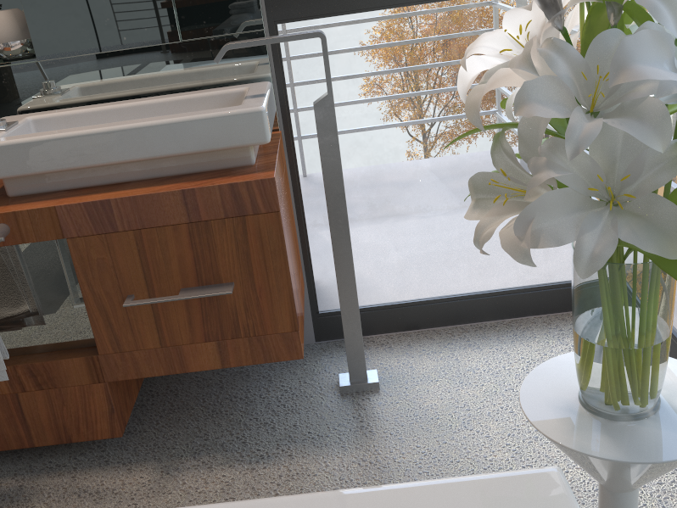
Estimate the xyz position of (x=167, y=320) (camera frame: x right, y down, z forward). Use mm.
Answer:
(-421, 163, 1837)

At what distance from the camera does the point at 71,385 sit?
6.23ft

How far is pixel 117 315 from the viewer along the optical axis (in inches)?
71.9

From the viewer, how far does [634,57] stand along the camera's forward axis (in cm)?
83

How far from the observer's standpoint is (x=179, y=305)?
1.82 metres

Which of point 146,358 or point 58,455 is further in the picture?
point 58,455

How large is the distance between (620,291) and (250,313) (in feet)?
3.31

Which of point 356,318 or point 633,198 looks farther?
point 356,318

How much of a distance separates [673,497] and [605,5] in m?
1.14

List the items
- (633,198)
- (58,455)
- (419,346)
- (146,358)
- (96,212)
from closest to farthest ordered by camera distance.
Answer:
(633,198)
(96,212)
(146,358)
(58,455)
(419,346)

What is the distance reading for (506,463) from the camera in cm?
179

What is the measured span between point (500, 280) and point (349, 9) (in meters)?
5.29

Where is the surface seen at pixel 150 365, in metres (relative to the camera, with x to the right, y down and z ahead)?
(-0.48, 0.28, 1.88)

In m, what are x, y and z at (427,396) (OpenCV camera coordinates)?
(0.24, 0.39, 2.08)

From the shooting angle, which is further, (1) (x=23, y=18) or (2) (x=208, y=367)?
(1) (x=23, y=18)

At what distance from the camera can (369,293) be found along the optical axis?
6688mm

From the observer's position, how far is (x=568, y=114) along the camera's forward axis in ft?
2.90

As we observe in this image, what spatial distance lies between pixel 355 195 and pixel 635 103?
22.1ft

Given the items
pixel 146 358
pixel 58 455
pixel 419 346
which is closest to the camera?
pixel 146 358

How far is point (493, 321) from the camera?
2.42 m

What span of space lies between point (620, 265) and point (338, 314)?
1.44m

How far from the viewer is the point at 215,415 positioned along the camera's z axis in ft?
6.91

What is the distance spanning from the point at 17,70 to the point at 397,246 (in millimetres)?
5214
